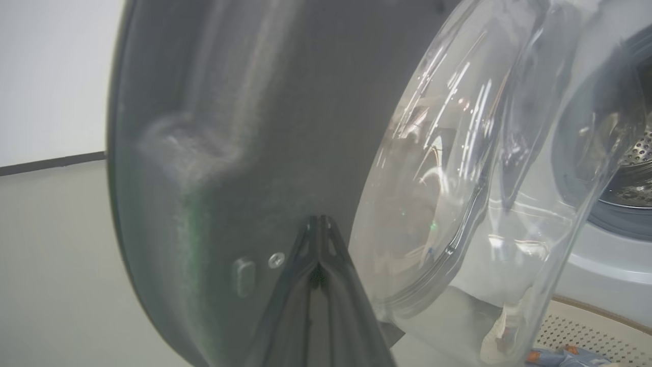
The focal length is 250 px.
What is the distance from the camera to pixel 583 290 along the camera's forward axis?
443 millimetres

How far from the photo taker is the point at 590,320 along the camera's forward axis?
0.448 meters

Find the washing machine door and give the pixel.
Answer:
(229, 128)

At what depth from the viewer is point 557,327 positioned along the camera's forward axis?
0.475 m

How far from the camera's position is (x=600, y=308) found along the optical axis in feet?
1.444
